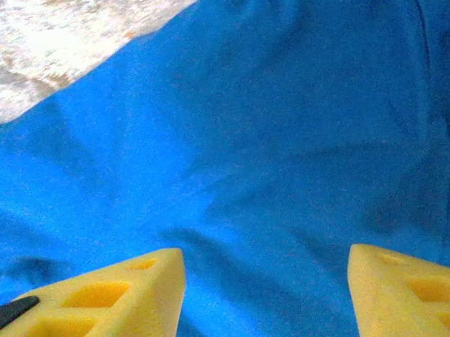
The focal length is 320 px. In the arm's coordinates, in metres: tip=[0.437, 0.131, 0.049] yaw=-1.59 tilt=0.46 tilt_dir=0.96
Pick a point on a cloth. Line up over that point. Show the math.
Cloth: at (286, 132)
Going straight down, the gripper lands at: (290, 228)
Gap right in the picture ≈ -0.002 m
Gap up in the picture ≈ 0.034 m
Picture right, in the arm's axes = (cos(yaw), sin(yaw)) = (cos(-1.59), sin(-1.59)) = (-0.019, -1.000)
Picture up, in the arm's axes = (-sin(yaw), cos(yaw)) = (1.000, -0.019)
Move = gap right · picture right + gap up · picture up = -0.002 · (-0.019, -1.000) + 0.034 · (1.000, -0.019) = (0.034, 0.001) m
Goal = tip + move = (0.437, 0.131) + (0.034, 0.001) = (0.471, 0.132) m
Length of the move = √(0.034² + 0.001²) = 0.034 m
Lined up to begin with (within 0.02 m)? 0.034 ≥ 0.02, so no
